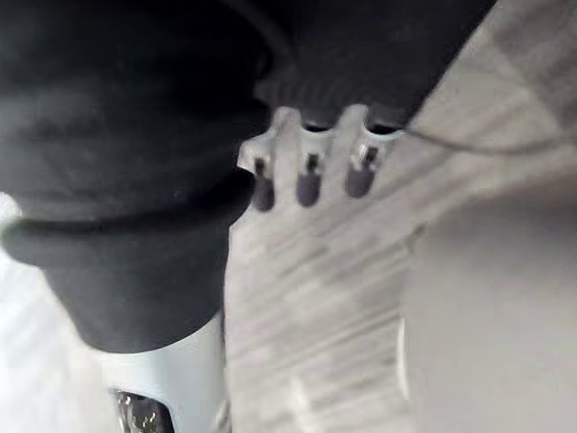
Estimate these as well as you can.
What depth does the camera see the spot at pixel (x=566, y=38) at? Maybe 50.2 cm.
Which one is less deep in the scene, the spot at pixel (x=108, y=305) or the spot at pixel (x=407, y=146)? It looks like the spot at pixel (x=108, y=305) is nearer.
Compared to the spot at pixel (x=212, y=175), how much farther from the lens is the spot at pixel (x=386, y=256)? It's 51.8 cm farther away.
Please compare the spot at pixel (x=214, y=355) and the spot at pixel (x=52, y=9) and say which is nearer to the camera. The spot at pixel (x=52, y=9), by the look of it.
